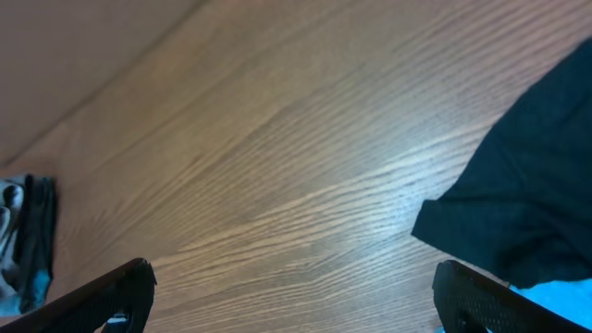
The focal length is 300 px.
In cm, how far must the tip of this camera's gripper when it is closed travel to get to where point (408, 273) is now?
23.6

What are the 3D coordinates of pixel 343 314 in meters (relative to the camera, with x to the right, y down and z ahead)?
(0.053, 0.156, 0.312)

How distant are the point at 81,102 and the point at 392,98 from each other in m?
0.634

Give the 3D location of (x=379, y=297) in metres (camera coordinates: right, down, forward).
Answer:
(0.087, 0.132, 0.299)

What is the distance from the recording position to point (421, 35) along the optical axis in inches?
12.74

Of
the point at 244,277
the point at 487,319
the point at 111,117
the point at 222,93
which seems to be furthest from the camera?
the point at 111,117

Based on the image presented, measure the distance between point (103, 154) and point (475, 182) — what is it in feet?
1.984

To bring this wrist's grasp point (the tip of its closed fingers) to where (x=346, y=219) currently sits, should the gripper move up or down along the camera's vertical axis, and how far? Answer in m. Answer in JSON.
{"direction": "down", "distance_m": 0.025}

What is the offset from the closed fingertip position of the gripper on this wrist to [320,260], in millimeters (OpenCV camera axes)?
(31, 71, 239)

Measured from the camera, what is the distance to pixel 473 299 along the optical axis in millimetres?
75

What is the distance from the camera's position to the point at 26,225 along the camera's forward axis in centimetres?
55.2

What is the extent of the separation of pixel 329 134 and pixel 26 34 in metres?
0.485

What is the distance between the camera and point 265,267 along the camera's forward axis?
36.4 centimetres

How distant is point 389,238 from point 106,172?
50.9 centimetres

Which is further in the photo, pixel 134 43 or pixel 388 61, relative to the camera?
pixel 134 43

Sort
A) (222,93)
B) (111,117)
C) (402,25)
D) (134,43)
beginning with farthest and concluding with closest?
(111,117)
(134,43)
(222,93)
(402,25)

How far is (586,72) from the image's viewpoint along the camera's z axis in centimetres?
25.1

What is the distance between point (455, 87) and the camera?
0.299 m

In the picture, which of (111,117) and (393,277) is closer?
(393,277)

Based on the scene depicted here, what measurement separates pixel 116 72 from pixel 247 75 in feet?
1.058

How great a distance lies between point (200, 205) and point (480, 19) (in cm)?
40.3

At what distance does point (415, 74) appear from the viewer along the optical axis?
0.320 meters

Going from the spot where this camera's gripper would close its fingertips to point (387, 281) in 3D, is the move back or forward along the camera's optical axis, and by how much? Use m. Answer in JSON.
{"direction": "forward", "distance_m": 0.204}

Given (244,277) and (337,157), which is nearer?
(337,157)

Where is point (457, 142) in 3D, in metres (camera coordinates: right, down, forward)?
(0.160, -0.022, 0.290)

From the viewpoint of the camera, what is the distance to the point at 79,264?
0.542 m

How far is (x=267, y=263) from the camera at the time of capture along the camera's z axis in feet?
1.193
